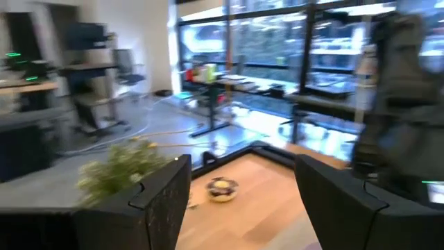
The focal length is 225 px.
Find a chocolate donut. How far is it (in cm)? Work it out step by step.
Position in the image: (222, 189)
Edges: (206, 189), (237, 189)
Apparent size = 237 − 206 = 31 px
Physical size ≈ 8.3 cm
Distance from the camera = focal length × physical size / apparent size = 225 × 8.3 / 31 = 60.2 cm
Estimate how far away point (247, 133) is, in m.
3.40
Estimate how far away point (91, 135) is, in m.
3.26
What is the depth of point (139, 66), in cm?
509.9
